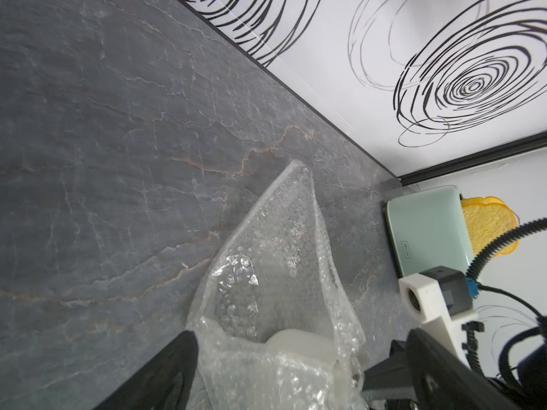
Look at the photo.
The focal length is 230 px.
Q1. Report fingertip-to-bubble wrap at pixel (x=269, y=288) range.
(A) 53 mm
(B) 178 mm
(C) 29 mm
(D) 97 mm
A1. B

